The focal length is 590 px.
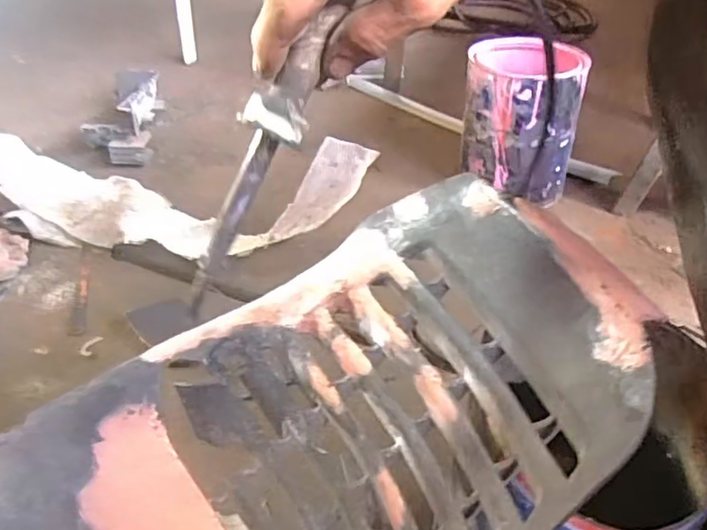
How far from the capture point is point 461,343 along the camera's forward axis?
1.089 feet

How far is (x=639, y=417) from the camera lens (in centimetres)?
23.7

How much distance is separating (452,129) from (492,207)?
778 millimetres

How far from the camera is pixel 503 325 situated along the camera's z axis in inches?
12.72

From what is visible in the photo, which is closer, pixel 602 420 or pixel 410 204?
pixel 602 420

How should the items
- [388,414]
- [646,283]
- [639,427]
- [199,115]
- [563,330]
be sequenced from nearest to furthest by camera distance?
1. [639,427]
2. [563,330]
3. [388,414]
4. [646,283]
5. [199,115]

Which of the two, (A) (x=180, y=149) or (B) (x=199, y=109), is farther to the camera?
(B) (x=199, y=109)

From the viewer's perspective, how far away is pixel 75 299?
2.420 ft

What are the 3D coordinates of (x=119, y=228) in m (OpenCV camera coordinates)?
(-0.305, -0.048, 0.804)

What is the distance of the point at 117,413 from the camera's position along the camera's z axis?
407 millimetres

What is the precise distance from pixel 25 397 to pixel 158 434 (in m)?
0.29

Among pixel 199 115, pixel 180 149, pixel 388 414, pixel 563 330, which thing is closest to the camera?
pixel 563 330

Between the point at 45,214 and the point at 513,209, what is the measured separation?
731 millimetres

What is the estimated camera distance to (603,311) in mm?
274

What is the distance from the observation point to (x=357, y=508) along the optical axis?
1.168ft

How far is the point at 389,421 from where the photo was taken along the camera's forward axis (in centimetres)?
35.9

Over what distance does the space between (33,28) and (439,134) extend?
1552 millimetres

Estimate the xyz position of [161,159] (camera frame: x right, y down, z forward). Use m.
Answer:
(-0.310, -0.173, 0.994)

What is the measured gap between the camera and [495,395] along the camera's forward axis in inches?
12.21

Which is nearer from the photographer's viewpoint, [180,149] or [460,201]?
[460,201]

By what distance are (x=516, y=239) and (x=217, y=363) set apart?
0.727ft

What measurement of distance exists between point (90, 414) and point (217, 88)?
955mm

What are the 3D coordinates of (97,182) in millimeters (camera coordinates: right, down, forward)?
(-386, -127, 932)
